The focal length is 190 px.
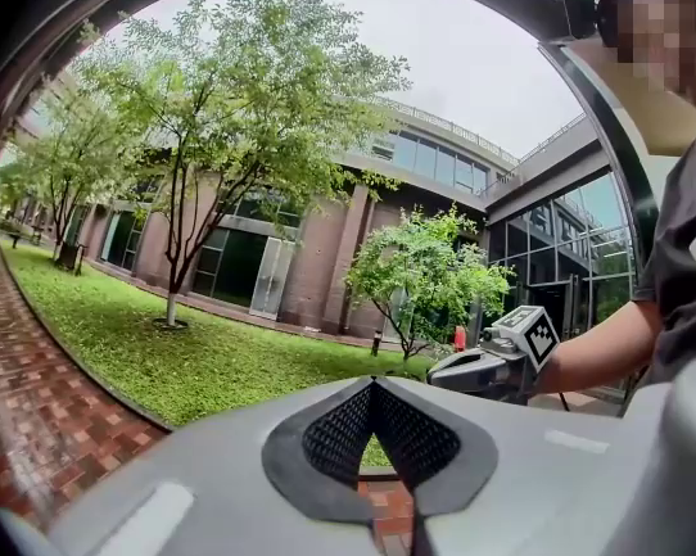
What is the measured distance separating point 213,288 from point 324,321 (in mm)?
3569

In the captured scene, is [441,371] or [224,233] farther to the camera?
[224,233]

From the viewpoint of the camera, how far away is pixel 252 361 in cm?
229.5

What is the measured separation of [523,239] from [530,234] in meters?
0.266

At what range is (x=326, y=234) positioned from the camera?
570.8cm

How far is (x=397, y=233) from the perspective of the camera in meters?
2.930

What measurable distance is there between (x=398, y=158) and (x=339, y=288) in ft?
14.890

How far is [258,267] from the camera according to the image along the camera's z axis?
18.258ft

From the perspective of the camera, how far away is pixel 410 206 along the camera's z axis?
576.9 cm

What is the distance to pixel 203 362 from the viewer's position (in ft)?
6.093

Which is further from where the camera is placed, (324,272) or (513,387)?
(324,272)

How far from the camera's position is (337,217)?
5791mm

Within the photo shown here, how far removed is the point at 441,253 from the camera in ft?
7.477

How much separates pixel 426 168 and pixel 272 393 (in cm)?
692.3

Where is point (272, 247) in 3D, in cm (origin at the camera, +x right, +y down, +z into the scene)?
(-224.3, -92.5, 564.9)

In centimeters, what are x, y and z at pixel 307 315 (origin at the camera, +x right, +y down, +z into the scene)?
(-113.5, 102.9, 531.5)

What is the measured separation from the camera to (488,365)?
0.648ft

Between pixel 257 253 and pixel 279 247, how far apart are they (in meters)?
0.709

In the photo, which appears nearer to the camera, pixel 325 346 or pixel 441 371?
pixel 441 371

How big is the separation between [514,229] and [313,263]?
610.1 centimetres

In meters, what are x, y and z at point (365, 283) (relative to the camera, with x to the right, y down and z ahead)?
(0.249, 0.073, 2.788)

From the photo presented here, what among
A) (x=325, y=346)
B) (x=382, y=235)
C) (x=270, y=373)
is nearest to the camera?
(x=270, y=373)

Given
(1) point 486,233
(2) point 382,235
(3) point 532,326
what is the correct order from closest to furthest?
(3) point 532,326
(2) point 382,235
(1) point 486,233
